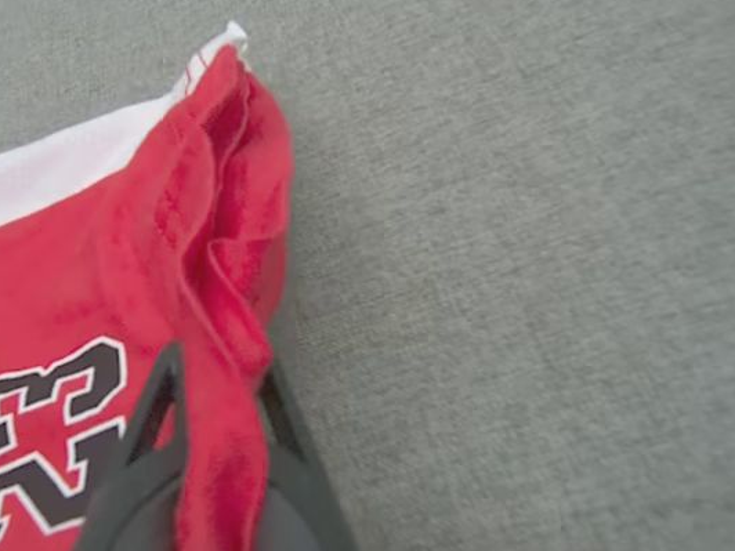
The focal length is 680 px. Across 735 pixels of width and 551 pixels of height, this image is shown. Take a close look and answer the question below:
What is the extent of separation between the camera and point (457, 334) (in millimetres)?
133

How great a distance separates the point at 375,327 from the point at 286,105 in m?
0.07

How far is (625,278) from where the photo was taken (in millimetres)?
133

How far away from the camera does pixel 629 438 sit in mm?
119

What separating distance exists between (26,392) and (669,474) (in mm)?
106

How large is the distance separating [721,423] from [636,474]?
1.5 centimetres

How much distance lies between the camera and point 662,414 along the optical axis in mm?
120

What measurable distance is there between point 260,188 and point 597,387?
0.212ft

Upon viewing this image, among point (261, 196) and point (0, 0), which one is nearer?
point (261, 196)

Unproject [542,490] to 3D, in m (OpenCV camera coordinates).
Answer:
(0.026, 0.033, 0.117)

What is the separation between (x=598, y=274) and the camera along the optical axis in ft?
0.44

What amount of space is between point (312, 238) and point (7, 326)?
67 millimetres

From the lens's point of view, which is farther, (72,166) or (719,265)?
(72,166)

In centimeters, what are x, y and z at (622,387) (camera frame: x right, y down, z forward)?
(4.0, 1.8, 12.4)

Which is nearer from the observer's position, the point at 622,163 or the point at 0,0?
the point at 622,163

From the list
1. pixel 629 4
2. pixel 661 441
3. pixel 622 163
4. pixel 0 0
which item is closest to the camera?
pixel 661 441

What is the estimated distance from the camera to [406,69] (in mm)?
173

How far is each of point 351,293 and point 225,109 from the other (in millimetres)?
44

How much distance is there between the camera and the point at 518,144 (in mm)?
154

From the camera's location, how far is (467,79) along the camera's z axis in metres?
0.17

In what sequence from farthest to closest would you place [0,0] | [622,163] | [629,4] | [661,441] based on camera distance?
[0,0] → [629,4] → [622,163] → [661,441]

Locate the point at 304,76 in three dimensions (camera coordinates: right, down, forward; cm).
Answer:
(-1.6, -5.2, 18.0)

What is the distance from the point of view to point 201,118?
0.409 feet
